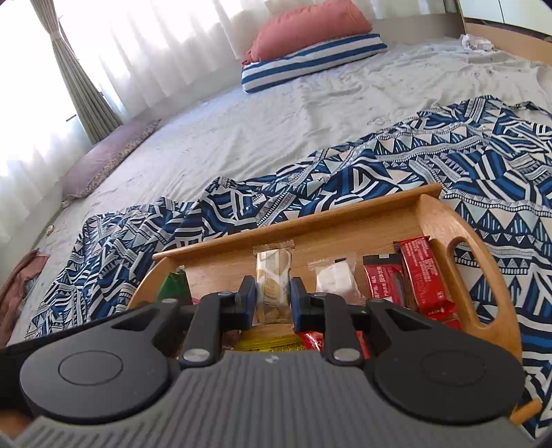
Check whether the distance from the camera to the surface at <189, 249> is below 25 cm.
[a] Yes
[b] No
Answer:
b
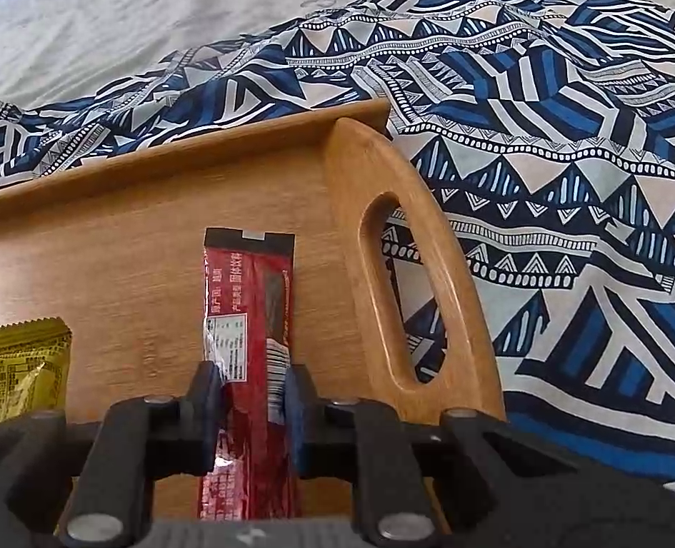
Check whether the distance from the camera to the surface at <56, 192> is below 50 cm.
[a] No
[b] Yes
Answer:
b
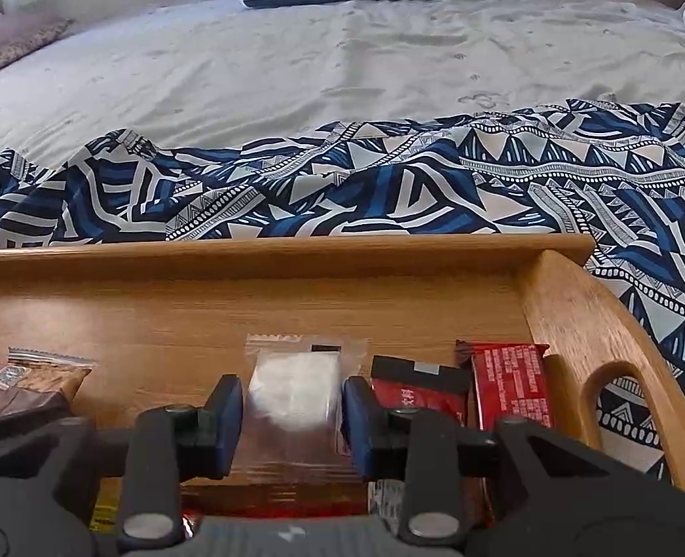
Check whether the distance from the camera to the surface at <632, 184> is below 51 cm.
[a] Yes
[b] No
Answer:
a
